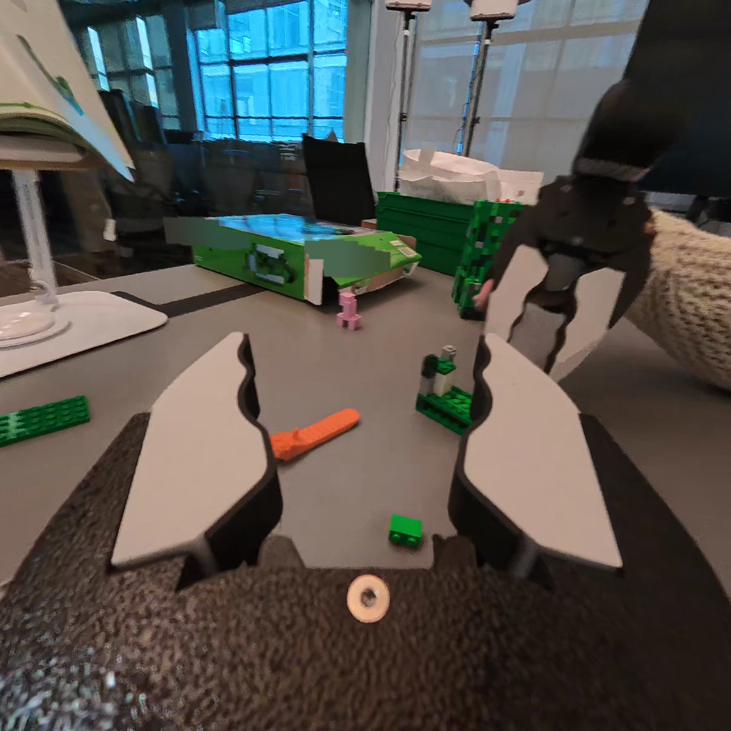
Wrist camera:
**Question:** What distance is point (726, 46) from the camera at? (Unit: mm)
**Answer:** 1815 mm

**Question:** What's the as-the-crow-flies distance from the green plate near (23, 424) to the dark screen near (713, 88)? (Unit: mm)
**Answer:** 3147 mm

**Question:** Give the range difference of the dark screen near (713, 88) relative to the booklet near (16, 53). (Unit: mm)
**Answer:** 1627 mm

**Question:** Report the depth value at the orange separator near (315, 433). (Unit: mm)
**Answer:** 242 mm

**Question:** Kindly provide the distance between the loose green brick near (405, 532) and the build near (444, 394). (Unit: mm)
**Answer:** 122 mm

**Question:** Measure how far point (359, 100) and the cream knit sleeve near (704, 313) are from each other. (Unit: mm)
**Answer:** 4744 mm

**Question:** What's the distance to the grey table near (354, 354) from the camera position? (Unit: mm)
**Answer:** 362 mm

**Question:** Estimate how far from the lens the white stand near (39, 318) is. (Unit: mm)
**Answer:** 341 mm

